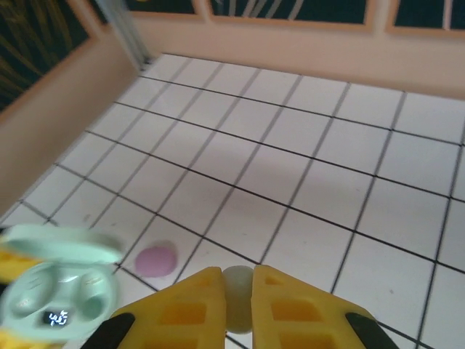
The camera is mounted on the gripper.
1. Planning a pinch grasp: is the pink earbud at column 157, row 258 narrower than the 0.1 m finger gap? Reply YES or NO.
YES.
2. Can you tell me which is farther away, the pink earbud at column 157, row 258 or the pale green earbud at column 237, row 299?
The pink earbud.
